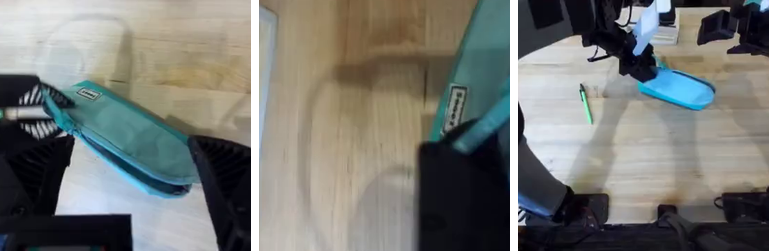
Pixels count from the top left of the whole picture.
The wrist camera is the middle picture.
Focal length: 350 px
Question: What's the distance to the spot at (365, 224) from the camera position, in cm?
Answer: 28.9 cm

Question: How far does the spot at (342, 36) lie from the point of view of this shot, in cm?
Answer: 28.8 cm

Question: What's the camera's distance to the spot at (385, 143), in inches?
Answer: 11.2 in

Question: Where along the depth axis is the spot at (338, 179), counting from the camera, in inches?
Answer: 11.5 in

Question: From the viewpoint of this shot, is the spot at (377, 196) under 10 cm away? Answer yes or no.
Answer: no

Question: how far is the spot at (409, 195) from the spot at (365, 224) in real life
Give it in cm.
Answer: 4.3 cm

